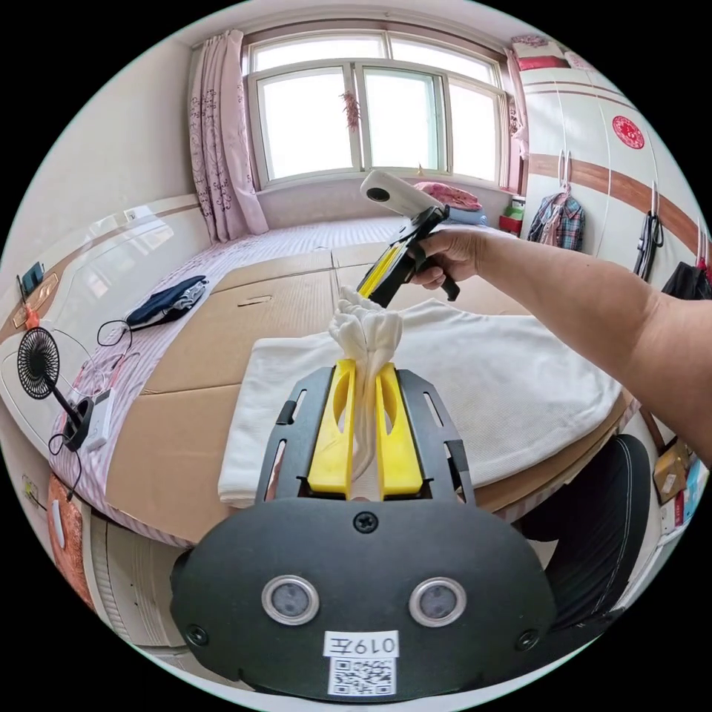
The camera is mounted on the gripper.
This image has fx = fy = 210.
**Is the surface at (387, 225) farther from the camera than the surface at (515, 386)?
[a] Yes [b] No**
[a]

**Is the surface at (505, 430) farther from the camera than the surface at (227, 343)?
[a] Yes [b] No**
[b]

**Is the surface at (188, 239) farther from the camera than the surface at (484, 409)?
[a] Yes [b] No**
[a]

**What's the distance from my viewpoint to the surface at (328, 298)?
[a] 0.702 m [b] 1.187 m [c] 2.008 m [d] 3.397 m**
[a]

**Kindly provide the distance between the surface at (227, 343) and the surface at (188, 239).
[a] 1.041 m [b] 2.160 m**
[b]

